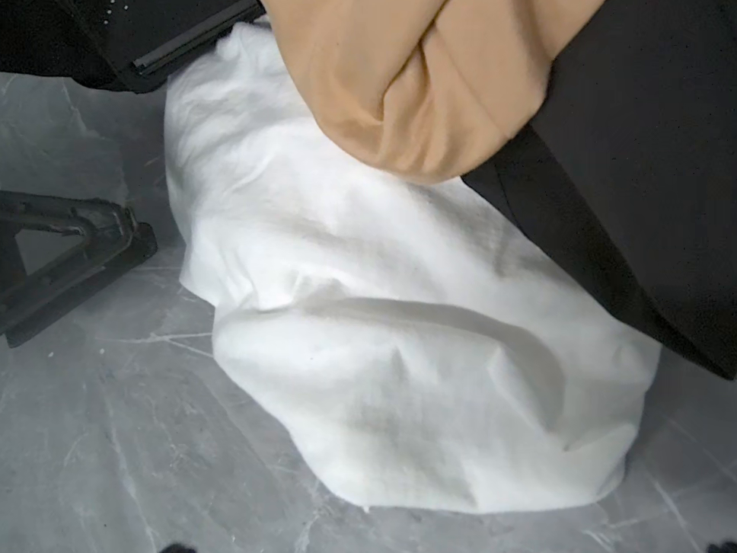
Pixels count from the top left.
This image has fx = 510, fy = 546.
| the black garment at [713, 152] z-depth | 10.8 cm |
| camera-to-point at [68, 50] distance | 27.8 cm |
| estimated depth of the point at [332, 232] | 18.9 cm |
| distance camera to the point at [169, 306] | 29.5 cm |
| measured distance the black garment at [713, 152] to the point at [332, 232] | 12.3 cm |
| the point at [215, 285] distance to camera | 22.4 cm |
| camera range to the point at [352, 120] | 16.2 cm |
